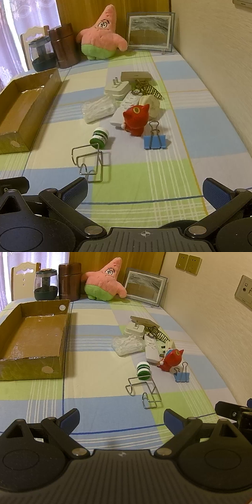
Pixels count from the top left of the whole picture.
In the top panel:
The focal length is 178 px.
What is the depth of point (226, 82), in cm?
35.9
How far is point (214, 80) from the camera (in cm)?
42.3
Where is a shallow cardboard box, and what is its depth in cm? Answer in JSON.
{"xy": [15, 112], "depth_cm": 47.5}
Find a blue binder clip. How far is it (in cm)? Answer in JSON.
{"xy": [154, 139], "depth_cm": 32.8}
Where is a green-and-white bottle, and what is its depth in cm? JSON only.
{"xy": [99, 137], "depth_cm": 32.4}
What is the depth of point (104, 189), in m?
0.277
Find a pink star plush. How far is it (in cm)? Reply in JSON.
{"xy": [100, 39], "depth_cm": 60.4}
